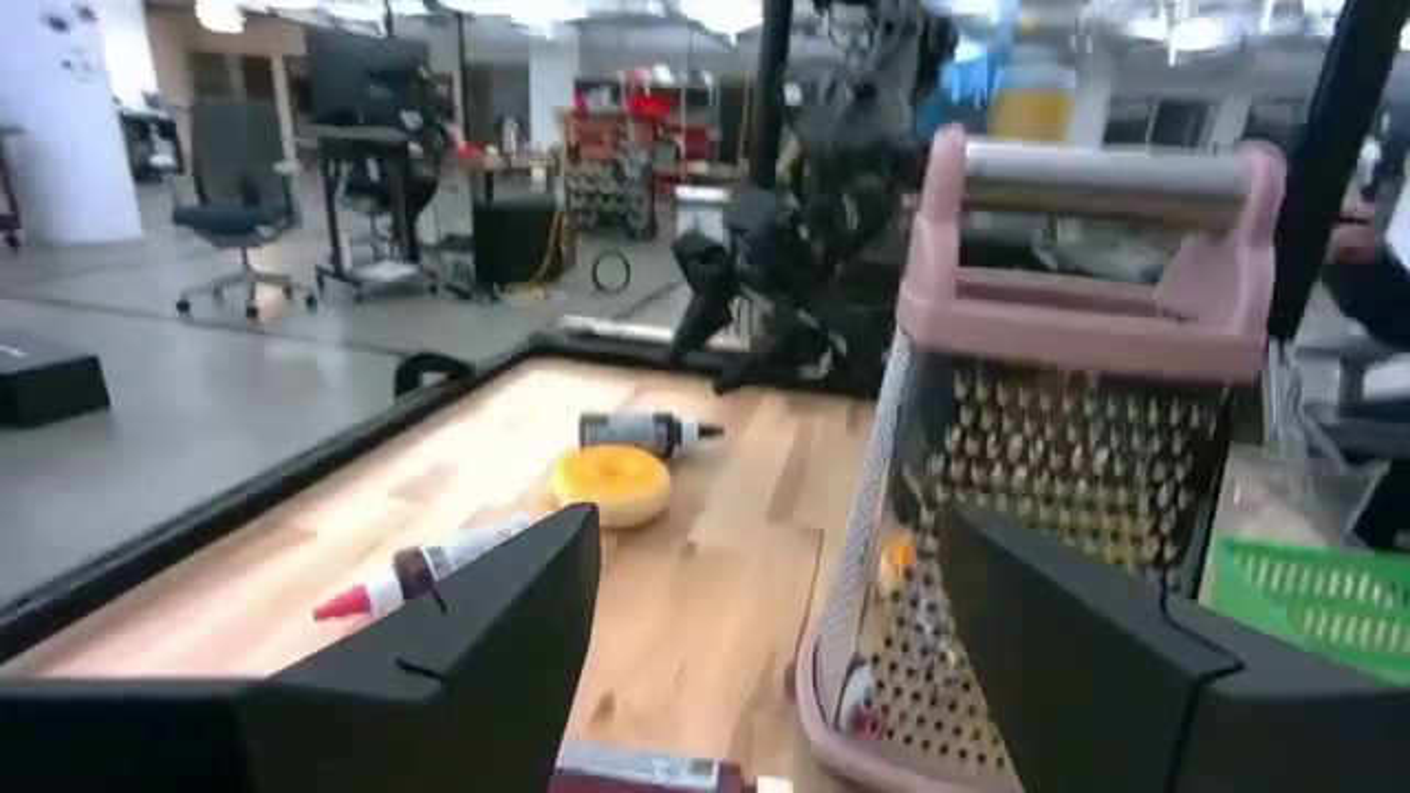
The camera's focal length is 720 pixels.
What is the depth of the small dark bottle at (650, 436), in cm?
61.5
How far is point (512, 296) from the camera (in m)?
4.615
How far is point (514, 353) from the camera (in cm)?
78.7
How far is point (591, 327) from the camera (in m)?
0.895
